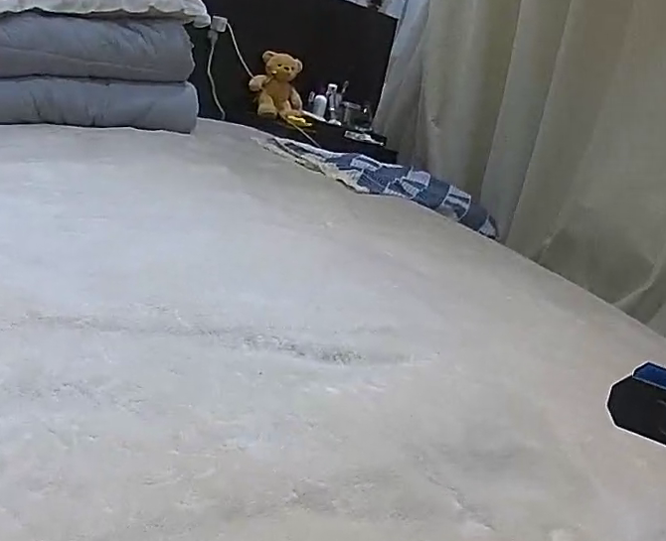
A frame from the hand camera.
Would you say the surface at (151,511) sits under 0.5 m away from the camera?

yep

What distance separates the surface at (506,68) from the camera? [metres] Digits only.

1.998

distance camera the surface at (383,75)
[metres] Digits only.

2.544

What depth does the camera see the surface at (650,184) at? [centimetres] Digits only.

139.0

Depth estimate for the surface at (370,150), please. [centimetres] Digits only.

225.9

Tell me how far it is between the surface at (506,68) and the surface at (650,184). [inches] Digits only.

30.8

